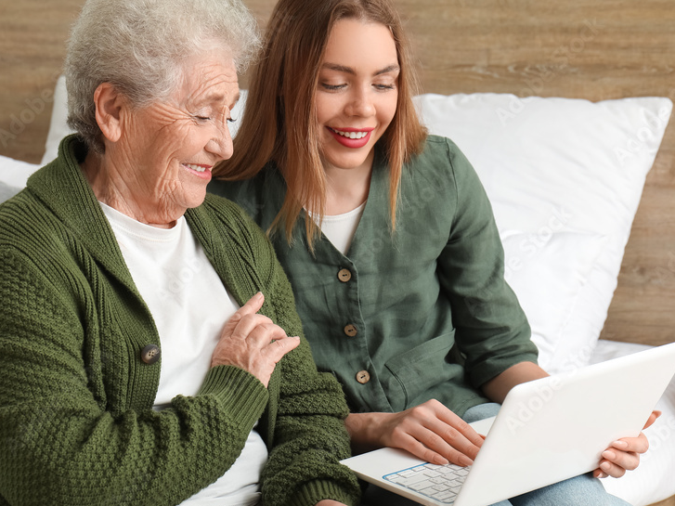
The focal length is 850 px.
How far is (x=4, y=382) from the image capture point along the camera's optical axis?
2.90 feet

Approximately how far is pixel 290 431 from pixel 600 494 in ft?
1.35

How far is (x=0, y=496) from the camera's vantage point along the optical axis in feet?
3.12

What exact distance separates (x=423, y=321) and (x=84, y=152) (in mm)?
603

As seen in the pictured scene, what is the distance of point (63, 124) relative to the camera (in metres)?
2.25

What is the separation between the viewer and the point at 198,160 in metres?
1.10

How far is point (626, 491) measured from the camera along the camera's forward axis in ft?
4.60

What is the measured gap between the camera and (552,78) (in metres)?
1.96

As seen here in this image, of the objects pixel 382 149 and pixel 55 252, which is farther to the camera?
pixel 382 149

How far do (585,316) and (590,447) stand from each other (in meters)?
0.70

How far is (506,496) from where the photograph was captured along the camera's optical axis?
1.02 meters

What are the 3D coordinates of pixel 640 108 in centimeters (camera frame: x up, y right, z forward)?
(31, 64, 184)

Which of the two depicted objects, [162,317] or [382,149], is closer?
[162,317]

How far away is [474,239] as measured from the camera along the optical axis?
4.63 feet

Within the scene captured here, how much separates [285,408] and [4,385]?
43 cm

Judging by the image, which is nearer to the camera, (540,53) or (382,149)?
(382,149)

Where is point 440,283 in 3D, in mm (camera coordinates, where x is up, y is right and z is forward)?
(-52, 174, 1451)

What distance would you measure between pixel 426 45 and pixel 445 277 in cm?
84

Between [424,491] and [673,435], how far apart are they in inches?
30.2

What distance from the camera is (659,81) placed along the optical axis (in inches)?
74.2

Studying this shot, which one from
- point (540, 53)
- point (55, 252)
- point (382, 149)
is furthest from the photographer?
point (540, 53)

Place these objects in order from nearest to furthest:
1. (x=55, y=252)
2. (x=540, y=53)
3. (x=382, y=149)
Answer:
(x=55, y=252) < (x=382, y=149) < (x=540, y=53)

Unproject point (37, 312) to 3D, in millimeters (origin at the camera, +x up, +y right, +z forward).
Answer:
(-65, -329, 917)
